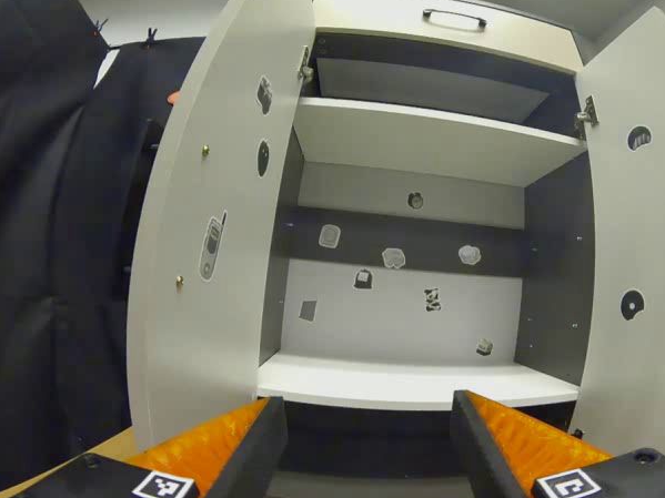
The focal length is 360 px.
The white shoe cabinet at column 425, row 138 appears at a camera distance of 559 millimetres.
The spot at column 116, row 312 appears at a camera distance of 854 millimetres.
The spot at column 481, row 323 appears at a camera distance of 686 millimetres.
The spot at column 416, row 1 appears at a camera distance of 486 millimetres.
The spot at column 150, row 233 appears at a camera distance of 178 millimetres.
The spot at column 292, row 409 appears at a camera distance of 641 millimetres.
